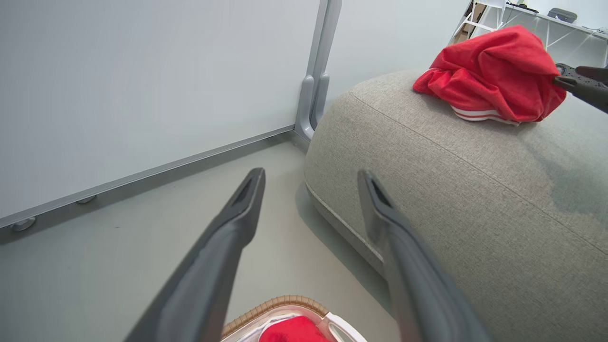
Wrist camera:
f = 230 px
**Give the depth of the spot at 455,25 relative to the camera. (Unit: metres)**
1.127 metres.

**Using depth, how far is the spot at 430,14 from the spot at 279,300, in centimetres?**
114.6 centimetres.

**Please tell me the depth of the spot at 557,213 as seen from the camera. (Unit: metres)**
0.244 metres.

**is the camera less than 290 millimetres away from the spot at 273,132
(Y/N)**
N.

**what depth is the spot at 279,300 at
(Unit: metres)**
0.287 metres.

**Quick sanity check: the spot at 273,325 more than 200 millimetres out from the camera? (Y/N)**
Y.

